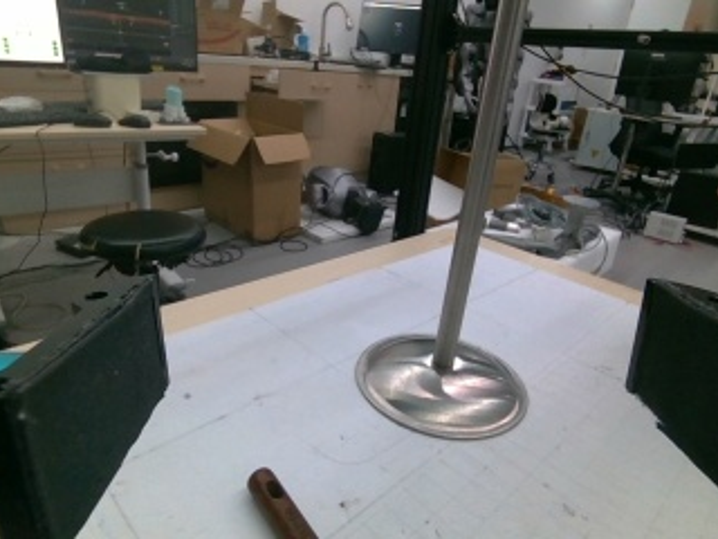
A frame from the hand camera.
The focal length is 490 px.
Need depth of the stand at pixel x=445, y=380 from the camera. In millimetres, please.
426 millimetres.

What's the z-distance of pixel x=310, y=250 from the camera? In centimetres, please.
250.2 centimetres.

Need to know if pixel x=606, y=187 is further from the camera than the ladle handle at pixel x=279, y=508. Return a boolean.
True

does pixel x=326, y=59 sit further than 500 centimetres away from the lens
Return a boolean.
False

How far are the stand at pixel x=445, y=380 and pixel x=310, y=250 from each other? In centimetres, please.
211.0 centimetres.

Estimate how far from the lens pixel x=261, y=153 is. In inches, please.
89.3 inches.

